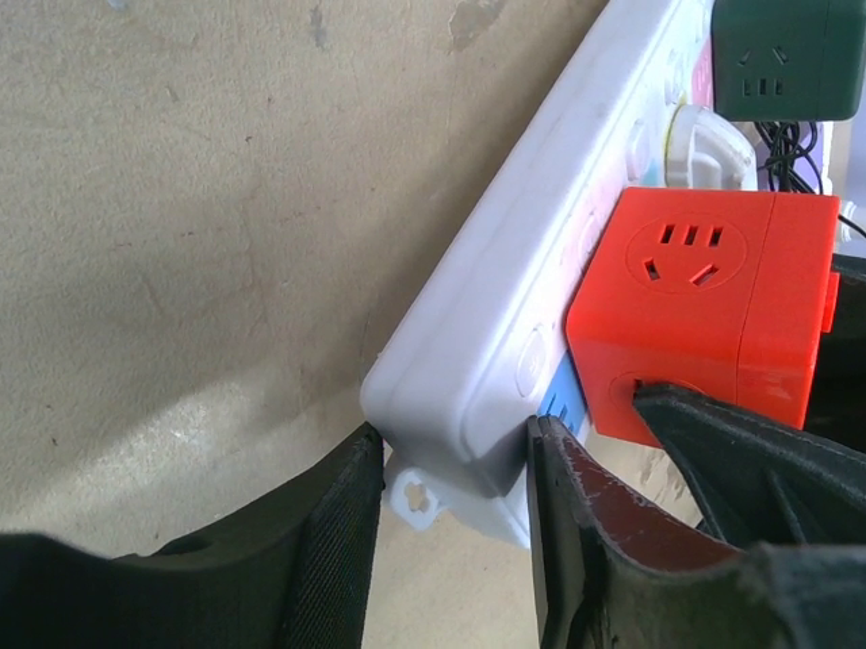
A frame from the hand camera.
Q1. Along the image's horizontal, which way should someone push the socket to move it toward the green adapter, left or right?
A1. right

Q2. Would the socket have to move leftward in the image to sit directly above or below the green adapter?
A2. no

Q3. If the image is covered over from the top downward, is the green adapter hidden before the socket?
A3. yes

